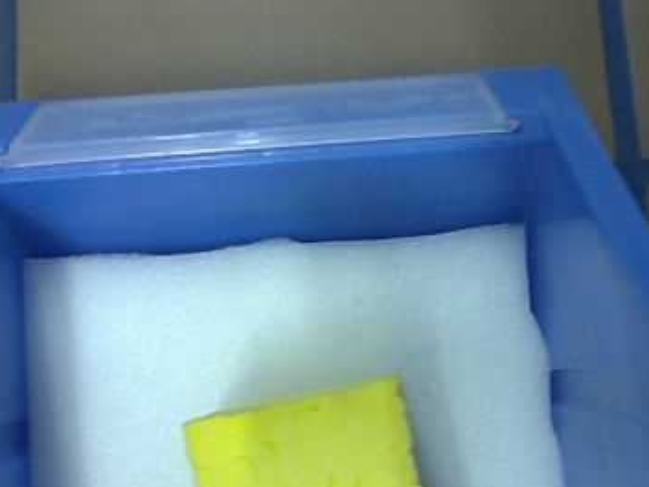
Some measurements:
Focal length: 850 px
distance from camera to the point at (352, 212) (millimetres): 272
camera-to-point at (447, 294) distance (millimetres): 275
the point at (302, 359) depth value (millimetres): 276
